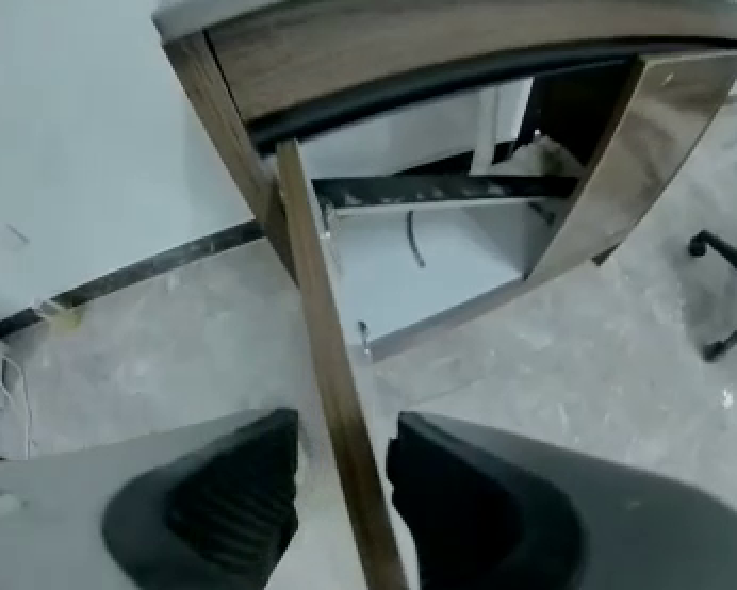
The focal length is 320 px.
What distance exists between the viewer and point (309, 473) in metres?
0.680

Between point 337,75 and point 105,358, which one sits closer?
point 337,75

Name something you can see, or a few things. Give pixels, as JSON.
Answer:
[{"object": "cabinet door", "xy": [324, 309]}]

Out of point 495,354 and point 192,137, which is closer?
point 192,137

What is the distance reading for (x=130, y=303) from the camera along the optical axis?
88.3cm

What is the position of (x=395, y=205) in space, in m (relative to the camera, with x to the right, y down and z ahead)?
(0.035, -0.114, 0.399)

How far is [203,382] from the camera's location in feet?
2.564

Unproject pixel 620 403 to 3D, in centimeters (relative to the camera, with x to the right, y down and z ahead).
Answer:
(61.2, 27.8, 66.7)

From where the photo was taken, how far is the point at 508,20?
0.486ft

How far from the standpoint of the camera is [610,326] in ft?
2.438

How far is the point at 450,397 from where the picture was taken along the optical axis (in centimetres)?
72.6

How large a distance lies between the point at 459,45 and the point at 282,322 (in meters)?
0.758

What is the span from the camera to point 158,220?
735 millimetres

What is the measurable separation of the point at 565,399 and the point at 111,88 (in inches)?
46.16

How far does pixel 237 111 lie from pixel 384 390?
2.259ft

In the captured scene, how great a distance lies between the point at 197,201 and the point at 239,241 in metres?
0.204

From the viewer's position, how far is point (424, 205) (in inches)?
16.48

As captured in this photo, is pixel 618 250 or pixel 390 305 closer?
pixel 390 305
